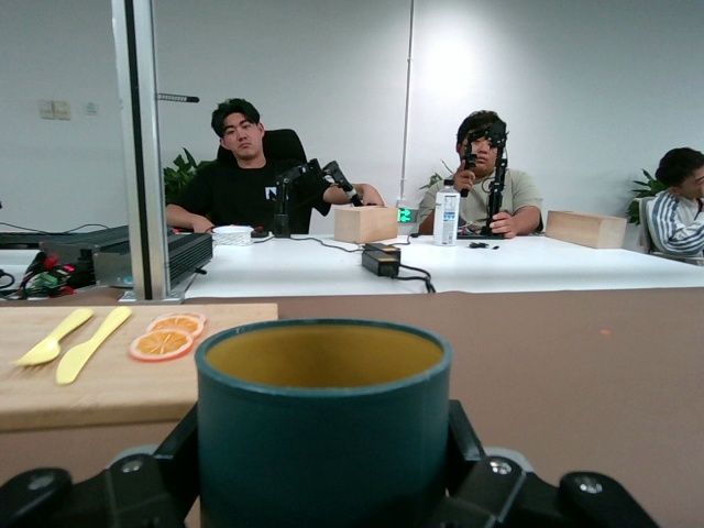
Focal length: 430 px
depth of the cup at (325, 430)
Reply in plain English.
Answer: Approximately 9.4 centimetres.
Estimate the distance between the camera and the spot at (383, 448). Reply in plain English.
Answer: Depth: 9.8 centimetres.
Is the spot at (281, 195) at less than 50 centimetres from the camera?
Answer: No.
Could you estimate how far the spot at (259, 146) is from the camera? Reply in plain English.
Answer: I'd estimate 186.7 centimetres.
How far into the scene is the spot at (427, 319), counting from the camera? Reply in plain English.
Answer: About 56.8 centimetres.
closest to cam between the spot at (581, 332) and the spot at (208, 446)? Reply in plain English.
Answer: The spot at (208, 446) is in front.
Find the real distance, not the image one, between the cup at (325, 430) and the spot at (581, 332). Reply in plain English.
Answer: approx 53.7 centimetres
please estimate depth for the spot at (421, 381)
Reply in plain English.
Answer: Maybe 10.4 centimetres.
